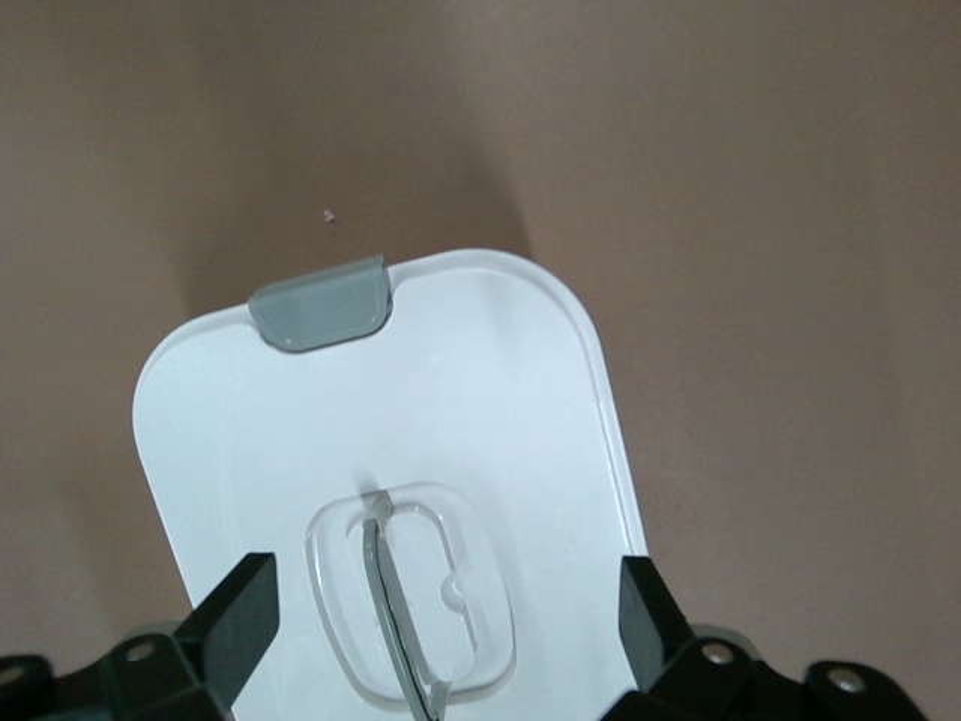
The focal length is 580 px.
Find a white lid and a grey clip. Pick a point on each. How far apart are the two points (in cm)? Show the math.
White lid: at (475, 401), depth ≈ 26.5 cm
Grey clip: at (338, 304), depth ≈ 25.5 cm
Gap in the image plane ≈ 7.4 cm
Depth gap = 26.5 − 25.5 = 1.0 cm
Distance = √(gap in the image plane² + depth gap²) = √(7.4² + 1.0²) = 7.5 cm
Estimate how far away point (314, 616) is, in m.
0.296
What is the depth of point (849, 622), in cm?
43.5
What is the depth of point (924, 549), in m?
0.421
